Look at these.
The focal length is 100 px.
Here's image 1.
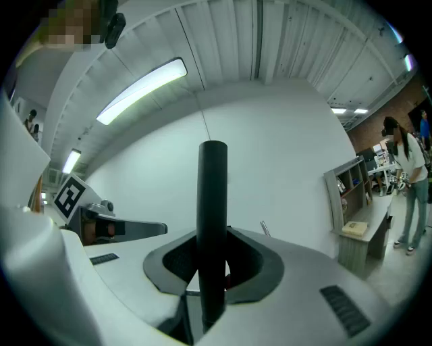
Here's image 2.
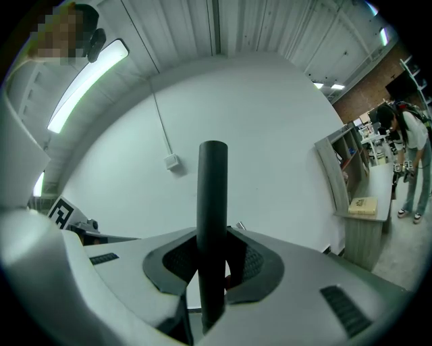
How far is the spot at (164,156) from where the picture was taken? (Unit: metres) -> 0.685
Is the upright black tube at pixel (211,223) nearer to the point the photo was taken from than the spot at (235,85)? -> Yes.
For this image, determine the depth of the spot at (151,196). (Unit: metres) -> 0.646
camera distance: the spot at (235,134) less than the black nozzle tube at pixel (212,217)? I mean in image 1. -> No.
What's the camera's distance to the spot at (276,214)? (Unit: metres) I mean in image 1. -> 0.810
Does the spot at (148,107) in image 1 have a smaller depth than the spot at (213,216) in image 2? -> No.
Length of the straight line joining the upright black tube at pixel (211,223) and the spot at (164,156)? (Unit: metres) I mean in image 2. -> 0.728
